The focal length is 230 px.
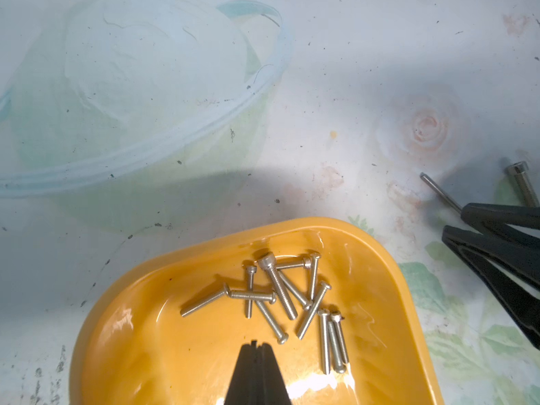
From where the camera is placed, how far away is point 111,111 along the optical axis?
171 millimetres

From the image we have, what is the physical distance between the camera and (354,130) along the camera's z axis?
0.663 feet

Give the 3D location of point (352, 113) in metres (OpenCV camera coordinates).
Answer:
(0.069, -0.070, 0.205)

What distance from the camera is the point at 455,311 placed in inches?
7.49

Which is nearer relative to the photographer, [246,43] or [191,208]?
[191,208]

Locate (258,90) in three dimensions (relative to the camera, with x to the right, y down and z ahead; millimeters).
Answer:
(-10, -85, 194)

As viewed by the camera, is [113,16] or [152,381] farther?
[113,16]

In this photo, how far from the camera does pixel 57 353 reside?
140mm

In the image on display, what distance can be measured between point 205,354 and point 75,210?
0.133 meters

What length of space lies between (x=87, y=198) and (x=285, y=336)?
170 mm

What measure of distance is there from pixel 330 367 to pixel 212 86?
22.0 centimetres

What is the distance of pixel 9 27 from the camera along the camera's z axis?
170 millimetres

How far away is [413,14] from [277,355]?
0.302 m

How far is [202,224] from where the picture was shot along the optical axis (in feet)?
0.550

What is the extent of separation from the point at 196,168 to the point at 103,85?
0.094m

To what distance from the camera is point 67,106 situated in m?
0.167

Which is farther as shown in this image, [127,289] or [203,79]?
[203,79]

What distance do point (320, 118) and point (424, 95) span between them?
0.330ft

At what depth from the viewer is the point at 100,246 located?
15.4 cm

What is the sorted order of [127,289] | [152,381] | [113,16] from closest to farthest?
[127,289] < [152,381] < [113,16]

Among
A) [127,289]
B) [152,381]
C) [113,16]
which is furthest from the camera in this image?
[113,16]

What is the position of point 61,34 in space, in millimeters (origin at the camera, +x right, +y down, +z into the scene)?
(-162, -122, 176)

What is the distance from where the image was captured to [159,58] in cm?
18.5
